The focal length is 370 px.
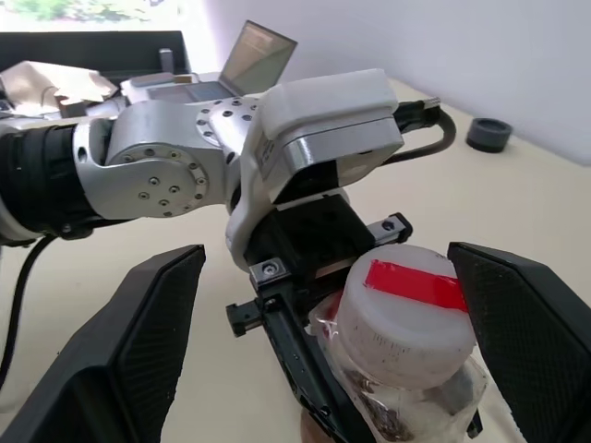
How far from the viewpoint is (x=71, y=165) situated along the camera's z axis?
0.18 m

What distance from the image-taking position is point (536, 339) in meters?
0.07

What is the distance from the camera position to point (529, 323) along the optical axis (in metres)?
0.07

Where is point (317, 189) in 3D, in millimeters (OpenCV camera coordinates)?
(11, -13, 147)

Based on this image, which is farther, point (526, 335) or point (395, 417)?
point (395, 417)

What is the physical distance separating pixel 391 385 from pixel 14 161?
20.3 centimetres

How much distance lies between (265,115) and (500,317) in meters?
0.08

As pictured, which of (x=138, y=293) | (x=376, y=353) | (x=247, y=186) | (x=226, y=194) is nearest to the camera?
(x=138, y=293)

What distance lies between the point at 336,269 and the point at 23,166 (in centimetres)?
16.5

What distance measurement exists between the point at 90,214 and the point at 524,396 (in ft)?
0.68

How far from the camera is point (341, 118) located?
0.359 ft

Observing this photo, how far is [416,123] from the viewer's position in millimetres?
142

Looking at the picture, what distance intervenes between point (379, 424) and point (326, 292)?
0.05m

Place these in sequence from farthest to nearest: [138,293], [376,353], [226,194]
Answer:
1. [226,194]
2. [376,353]
3. [138,293]

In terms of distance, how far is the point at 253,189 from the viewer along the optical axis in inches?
5.89

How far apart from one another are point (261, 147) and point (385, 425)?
3.85 inches

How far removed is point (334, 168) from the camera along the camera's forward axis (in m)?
0.12

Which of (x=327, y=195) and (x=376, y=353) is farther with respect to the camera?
(x=327, y=195)

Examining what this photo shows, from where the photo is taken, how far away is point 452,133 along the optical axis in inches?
7.23

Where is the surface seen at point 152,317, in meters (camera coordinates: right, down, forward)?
(-0.026, 0.018, 0.068)

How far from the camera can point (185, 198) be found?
0.676ft

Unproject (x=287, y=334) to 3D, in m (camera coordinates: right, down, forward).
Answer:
(-0.001, 0.041, 0.131)
